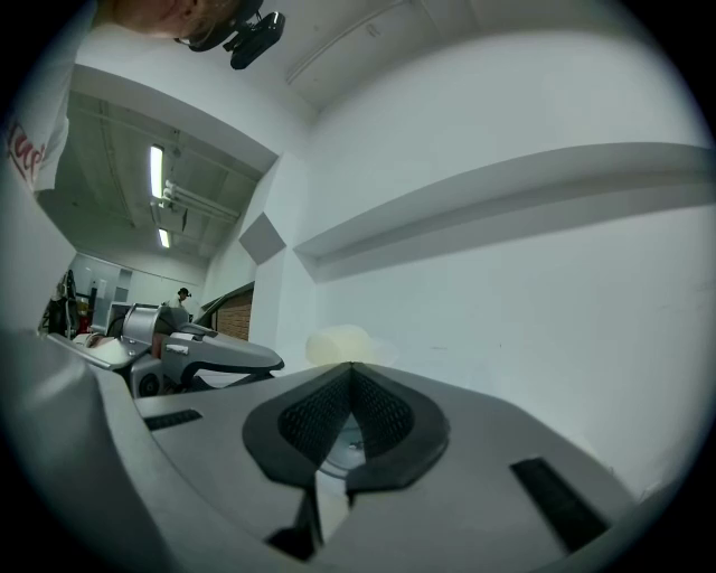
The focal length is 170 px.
Looking through the camera, pixel (483, 355) is about 14.7 in away.
As the crow flies, pixel (205, 252) to pixel (217, 180) is 114.0 in.
From the lens, pixel (386, 185) is about 20.3 in away.
